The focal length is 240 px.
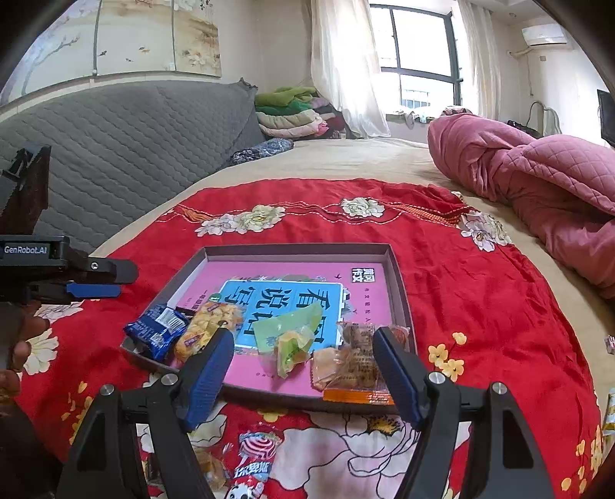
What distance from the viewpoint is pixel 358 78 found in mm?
1875

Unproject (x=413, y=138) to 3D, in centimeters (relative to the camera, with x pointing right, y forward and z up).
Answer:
(128.3, 227.2, 153.8)

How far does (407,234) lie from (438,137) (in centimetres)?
49.9

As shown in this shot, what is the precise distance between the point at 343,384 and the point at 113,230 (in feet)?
2.62

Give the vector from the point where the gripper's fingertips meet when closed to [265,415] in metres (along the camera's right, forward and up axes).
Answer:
(-0.034, 0.038, -0.086)

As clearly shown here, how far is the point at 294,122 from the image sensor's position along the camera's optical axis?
160.5cm

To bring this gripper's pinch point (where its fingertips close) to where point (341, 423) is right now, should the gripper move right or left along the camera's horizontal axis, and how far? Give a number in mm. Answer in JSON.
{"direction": "right", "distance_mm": 28}

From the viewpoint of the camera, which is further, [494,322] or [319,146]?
[319,146]

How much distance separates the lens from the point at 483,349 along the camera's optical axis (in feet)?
0.63

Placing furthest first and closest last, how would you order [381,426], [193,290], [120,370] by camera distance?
1. [193,290]
2. [120,370]
3. [381,426]

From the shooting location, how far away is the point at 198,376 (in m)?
0.08

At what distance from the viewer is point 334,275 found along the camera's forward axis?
0.32 metres

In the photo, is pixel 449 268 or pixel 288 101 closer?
pixel 449 268

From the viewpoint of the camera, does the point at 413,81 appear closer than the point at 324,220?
No

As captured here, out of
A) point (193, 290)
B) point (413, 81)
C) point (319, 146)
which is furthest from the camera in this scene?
point (413, 81)

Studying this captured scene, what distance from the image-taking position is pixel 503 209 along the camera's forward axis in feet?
1.59

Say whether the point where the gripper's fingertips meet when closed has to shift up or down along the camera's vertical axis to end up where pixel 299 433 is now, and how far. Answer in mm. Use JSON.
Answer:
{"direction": "down", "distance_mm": 95}

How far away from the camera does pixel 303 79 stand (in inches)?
78.69

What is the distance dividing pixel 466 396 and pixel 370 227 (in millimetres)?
373

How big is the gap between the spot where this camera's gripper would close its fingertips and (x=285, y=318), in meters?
0.13

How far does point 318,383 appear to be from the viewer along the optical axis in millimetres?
185

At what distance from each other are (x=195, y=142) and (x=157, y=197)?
39.8cm

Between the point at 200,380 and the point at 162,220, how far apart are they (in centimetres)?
61.2

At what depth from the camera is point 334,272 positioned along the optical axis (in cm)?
32.6

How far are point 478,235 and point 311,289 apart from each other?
0.34 meters

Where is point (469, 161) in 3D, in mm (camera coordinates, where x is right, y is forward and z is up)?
(469, 499, 304)

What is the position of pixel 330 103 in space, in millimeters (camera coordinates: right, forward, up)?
(272, 2070, 1766)
